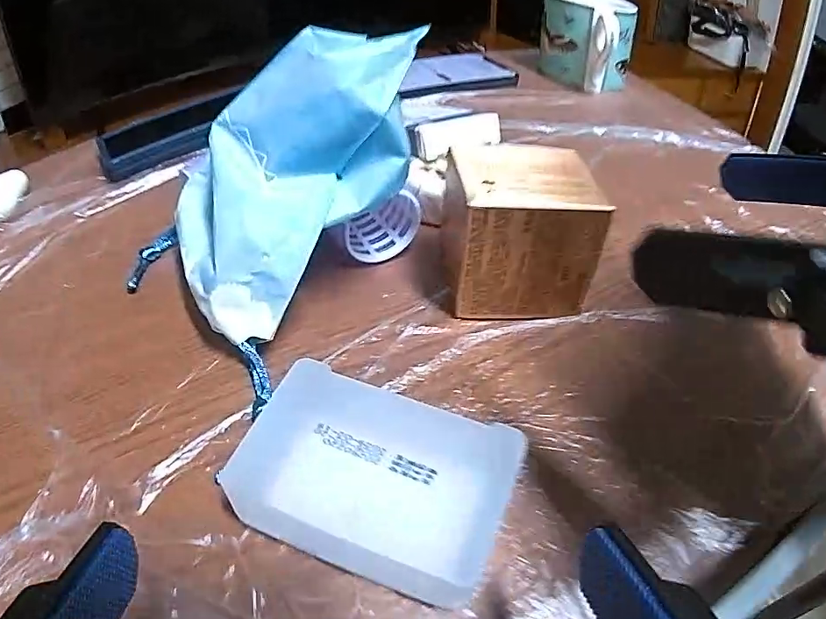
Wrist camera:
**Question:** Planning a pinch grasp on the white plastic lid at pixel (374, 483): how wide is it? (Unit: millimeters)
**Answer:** 56 millimeters.

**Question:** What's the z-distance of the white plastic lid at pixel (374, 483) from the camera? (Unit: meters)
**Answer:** 0.149 meters.

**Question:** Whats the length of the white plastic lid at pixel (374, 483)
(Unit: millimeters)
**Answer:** 79 millimeters.

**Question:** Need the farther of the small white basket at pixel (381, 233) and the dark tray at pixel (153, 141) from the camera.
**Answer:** The dark tray.

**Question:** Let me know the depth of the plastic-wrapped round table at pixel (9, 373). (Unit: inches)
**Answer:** 8.5 inches.

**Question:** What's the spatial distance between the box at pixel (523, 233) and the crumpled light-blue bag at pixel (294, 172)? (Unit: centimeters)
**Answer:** 8.6 centimeters.

